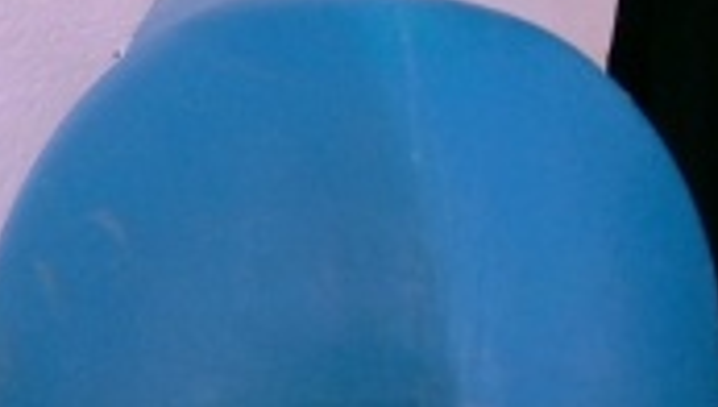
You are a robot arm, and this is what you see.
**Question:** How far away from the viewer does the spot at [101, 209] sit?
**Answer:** Maybe 3.2 inches.

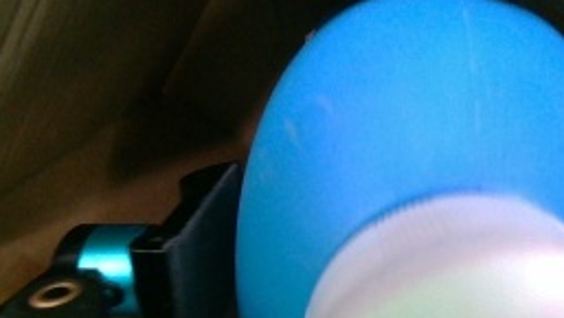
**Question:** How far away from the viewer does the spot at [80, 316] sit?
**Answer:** Maybe 3.1 inches.

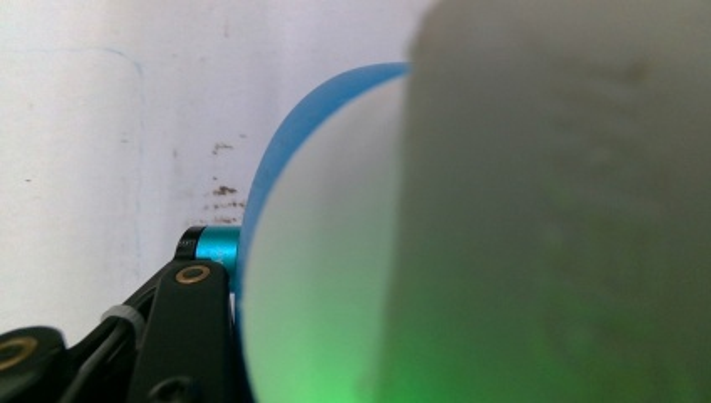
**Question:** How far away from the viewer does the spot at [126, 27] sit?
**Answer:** Maybe 11.2 inches.

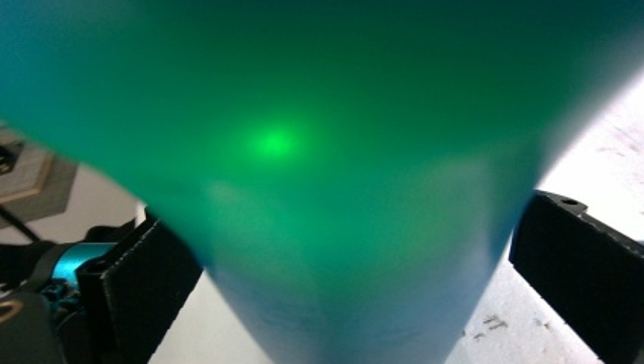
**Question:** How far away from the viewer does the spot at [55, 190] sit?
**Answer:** Maybe 45.2 inches.

